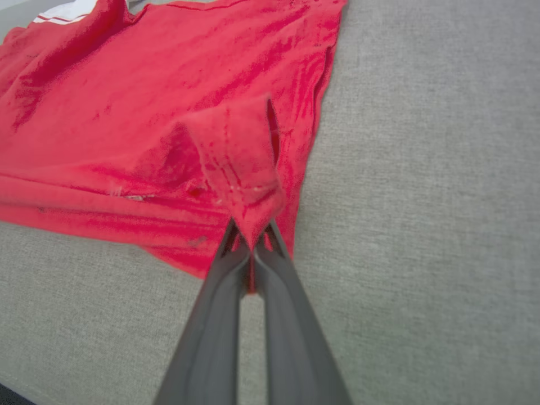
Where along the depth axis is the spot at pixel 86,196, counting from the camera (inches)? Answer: 6.8
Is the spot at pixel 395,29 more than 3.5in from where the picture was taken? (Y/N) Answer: Y
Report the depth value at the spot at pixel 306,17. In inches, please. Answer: 8.2
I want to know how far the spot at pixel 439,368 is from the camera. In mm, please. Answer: 127
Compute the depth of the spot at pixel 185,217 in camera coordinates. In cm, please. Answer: 16.2
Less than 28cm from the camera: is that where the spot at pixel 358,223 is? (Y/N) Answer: Y
